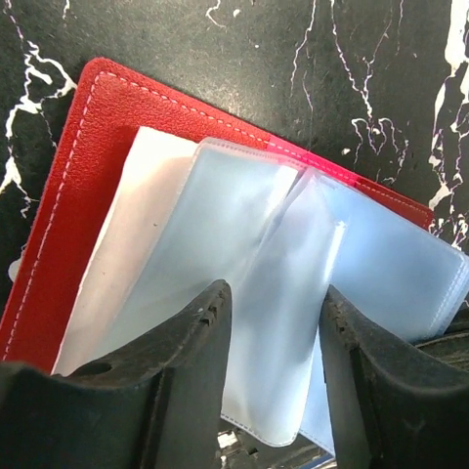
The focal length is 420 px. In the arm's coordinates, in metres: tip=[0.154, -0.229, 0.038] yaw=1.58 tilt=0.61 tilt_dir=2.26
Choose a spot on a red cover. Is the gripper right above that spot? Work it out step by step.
Red cover: at (121, 103)
Where the gripper would land: (272, 288)
Gap right in the picture ~ -0.036 m
Gap up in the picture ~ 0.063 m
Picture right, in the arm's axes = (cos(yaw), sin(yaw)) = (cos(1.58), sin(1.58)) = (-0.009, 1.000)
Picture up, in the arm's axes = (-sin(yaw), cos(yaw)) = (-1.000, -0.009)
Move = gap right * picture right + gap up * picture up = -0.036 * (-0.009, 1.000) + 0.063 * (-1.000, -0.009) = (-0.063, -0.037) m
Goal = tip + move = (0.154, -0.229) + (-0.063, -0.037) = (0.091, -0.266) m
Length of the move = sqrt((-0.063)**2 + (-0.037)**2) = 0.073 m
Lined up (within 0.02 m)? 0.073 >= 0.02, so no
